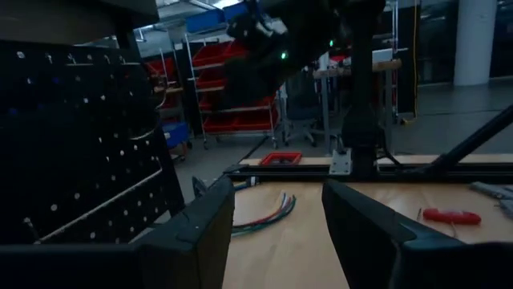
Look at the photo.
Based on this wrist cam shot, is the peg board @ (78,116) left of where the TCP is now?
Yes.
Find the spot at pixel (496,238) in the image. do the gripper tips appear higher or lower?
Higher.
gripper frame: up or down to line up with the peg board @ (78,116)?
down
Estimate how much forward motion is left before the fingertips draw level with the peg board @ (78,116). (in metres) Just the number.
0.270
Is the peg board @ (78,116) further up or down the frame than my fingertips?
Up.
